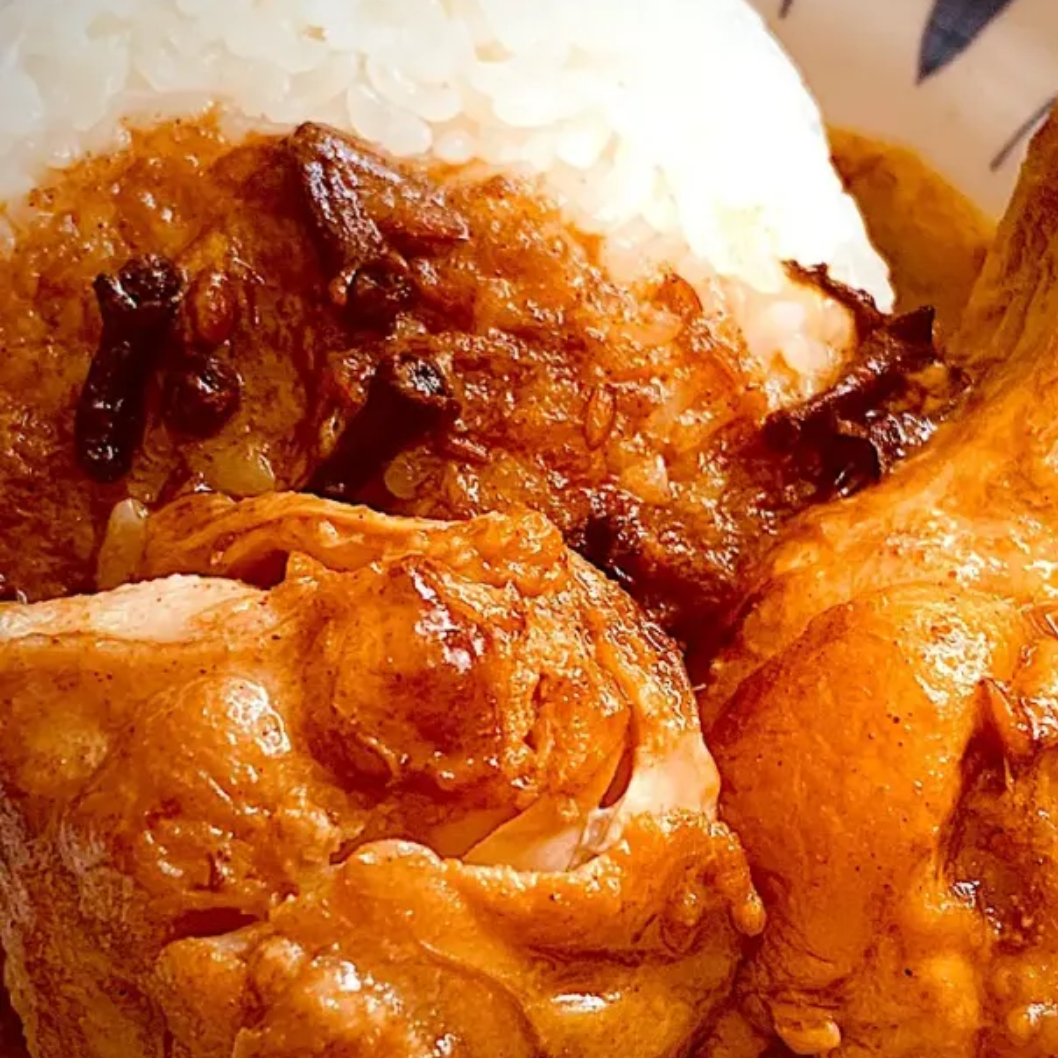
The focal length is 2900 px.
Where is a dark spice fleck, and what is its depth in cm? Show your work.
Pixel: (126, 361)
Edge pixels: (95, 479), (149, 258)
Size in the image = sqrt((149 - 95)^2 + (479 - 258)^2) = 228 px
Real size ≈ 1.9 cm
Distance = focal length * real size / size in the image = 2900 * 1.9 / 228 = 24.2 cm
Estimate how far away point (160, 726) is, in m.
0.200
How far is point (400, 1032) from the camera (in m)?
0.197
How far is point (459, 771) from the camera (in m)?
0.202
